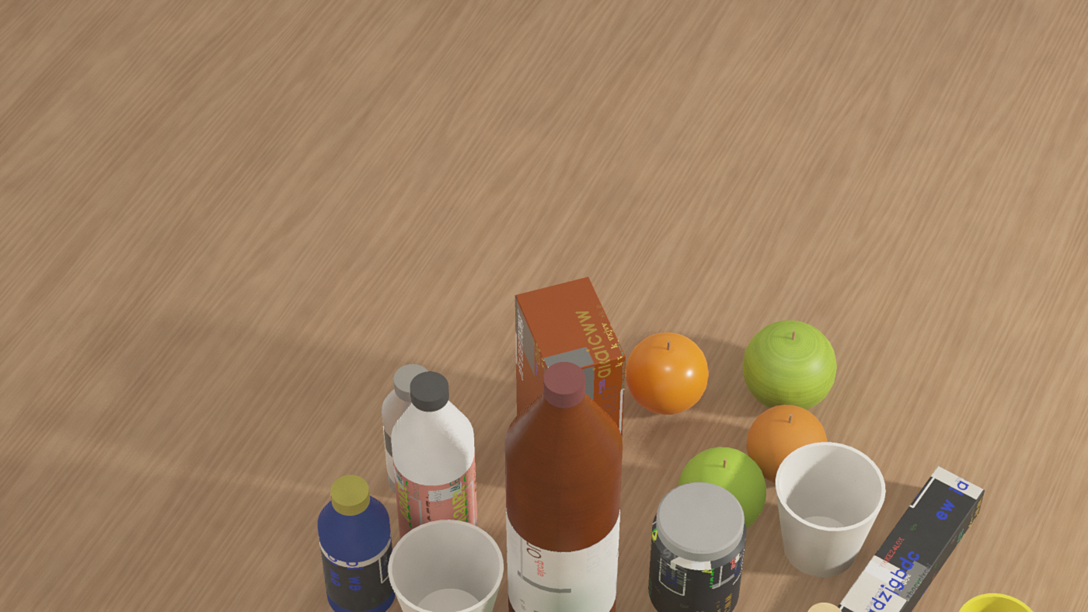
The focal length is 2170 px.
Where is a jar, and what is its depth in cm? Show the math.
Location: (697, 550)
Opposite edges: (651, 545), (744, 551)
Span in pixels = sqrt((744 - 651)^2 + (551 - 545)^2) = 93 px
Actual span: about 7.3 cm
Depth = focal length * actual span / span in pixels = 2170 * 7.3 / 93 = 170.3 cm
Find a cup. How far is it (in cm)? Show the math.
Location: (827, 501)
Opposite edges: (792, 563), (850, 446)
Span in pixels = sqrt((850 - 792)^2 + (563 - 446)^2) = 131 px
Actual span: about 10.9 cm
Depth = focal length * actual span / span in pixels = 2170 * 10.9 / 131 = 180.6 cm
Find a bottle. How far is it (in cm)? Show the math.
Location: (355, 548)
Opposite edges: (320, 547), (391, 540)
Span in pixels = sqrt((391 - 320)^2 + (547 - 540)^2) = 71 px
Actual span: about 5.6 cm
Depth = focal length * actual span / span in pixels = 2170 * 5.6 / 71 = 171.2 cm
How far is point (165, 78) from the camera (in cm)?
220.6
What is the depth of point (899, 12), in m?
2.272
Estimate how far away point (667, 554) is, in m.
1.715
